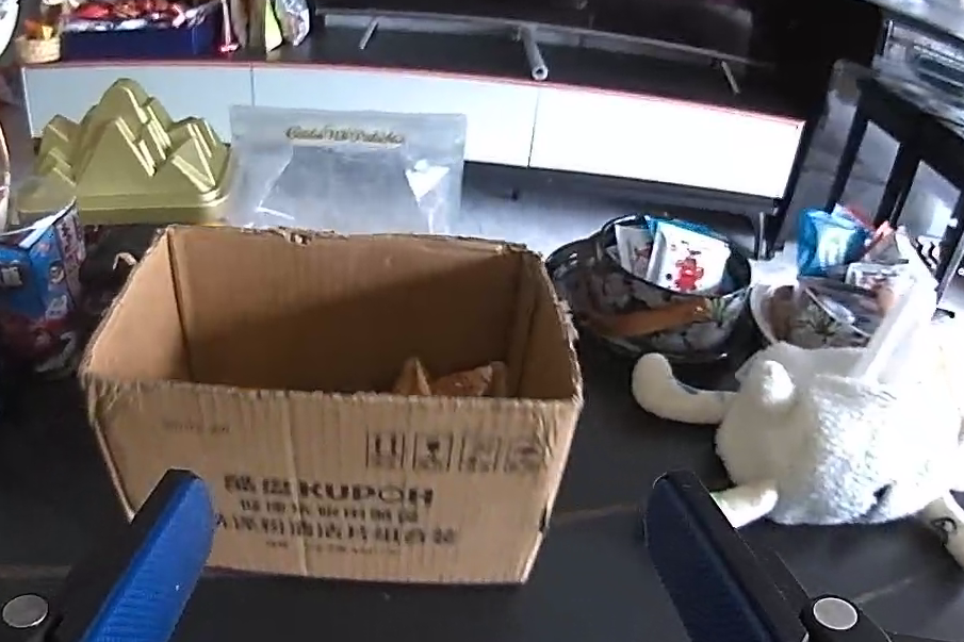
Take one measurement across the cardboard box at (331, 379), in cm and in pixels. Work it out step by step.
Physical span ≈ 20.4 cm
Edges: (322, 576), (338, 235)
Apparent span = √((338 − 322)² + (576 − 235)²) = 341 px
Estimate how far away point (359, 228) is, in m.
0.568
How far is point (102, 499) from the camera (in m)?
0.387
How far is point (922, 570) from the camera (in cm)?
35.9
